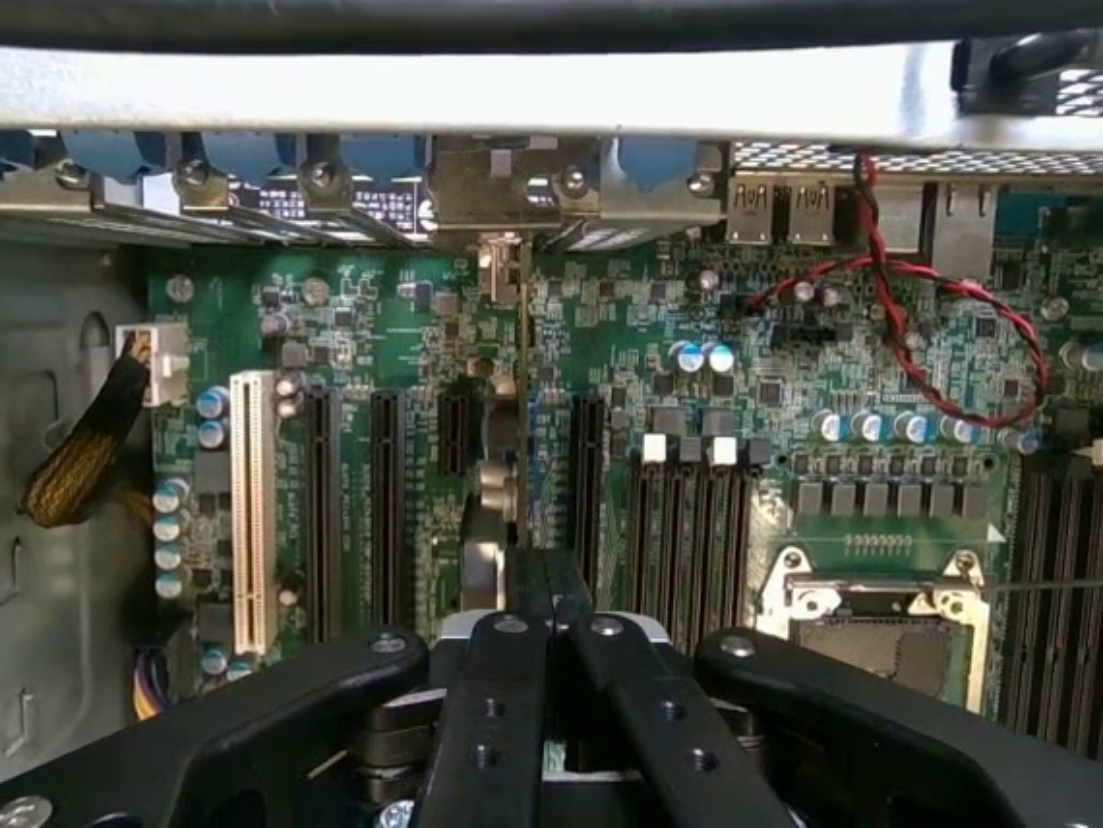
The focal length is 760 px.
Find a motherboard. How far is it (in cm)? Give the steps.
Location: (736, 461)
Edges: (155, 458), (1049, 458)
Span in pixels = 1049 - 155 = 894 px
True span ≈ 28.0 cm
Distance from the camera = focal length * true span / span in pixels = 760 * 28.0 / 894 = 23.8 cm
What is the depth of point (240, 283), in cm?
23.4
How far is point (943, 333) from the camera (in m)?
0.235
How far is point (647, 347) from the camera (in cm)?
23.5
